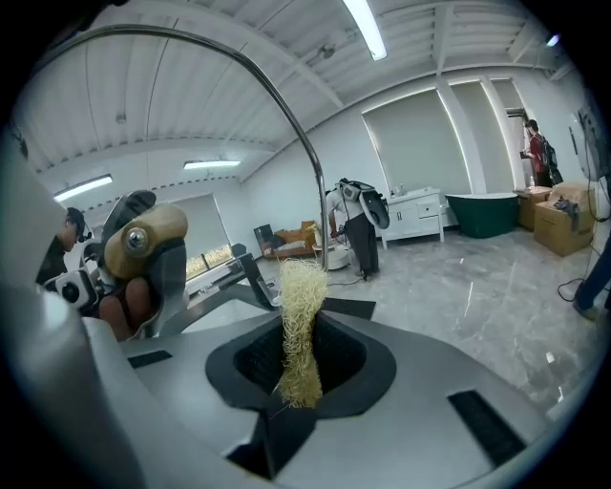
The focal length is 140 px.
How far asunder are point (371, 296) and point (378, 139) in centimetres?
269.8

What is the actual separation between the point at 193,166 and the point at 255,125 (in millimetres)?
1368

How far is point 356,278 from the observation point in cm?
176.6

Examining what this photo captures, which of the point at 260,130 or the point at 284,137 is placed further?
the point at 284,137

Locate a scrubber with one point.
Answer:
[304,307]

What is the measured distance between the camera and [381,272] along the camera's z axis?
167.5cm

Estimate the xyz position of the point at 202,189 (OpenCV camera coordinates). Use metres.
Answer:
(-3.005, -1.526, 3.586)

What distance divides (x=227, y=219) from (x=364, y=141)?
418.8cm

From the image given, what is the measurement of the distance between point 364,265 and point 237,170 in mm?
4333

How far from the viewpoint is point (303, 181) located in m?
3.286

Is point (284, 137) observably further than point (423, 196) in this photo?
Yes

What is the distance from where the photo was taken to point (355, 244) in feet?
5.179

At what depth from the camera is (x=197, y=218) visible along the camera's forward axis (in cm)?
357.8

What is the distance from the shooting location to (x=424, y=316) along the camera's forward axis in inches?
33.70

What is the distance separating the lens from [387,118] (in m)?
1.959

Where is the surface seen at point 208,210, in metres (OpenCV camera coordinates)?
(-2.924, -0.937, 3.846)

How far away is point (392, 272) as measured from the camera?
1569mm
